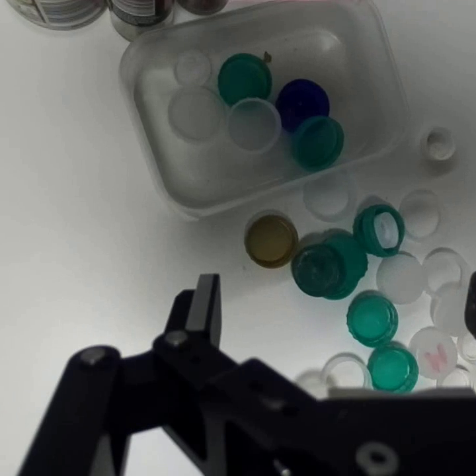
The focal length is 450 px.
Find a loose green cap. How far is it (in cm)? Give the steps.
Pixel: (372, 319)
Opposite edges: (353, 300), (391, 338)
Span in the image = sqrt((391 - 353)^2 + (338 - 300)^2) = 54 px
Real span: about 4.3 cm
Depth = focal length * real span / span in the image = 450 * 4.3 / 54 = 35.8 cm
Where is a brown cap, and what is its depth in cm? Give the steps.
Pixel: (272, 240)
Opposite edges: (250, 258), (292, 222)
Span in the image = sqrt((292 - 250)^2 + (258 - 222)^2) = 55 px
Real span: about 4.2 cm
Depth = focal length * real span / span in the image = 450 * 4.2 / 55 = 34.4 cm
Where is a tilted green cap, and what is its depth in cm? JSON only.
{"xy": [385, 229], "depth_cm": 34.5}
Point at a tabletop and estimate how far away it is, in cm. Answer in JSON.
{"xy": [6, 264], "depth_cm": 30.7}
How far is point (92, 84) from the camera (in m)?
0.318
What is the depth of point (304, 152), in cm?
33.9
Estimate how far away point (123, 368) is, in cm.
11.1
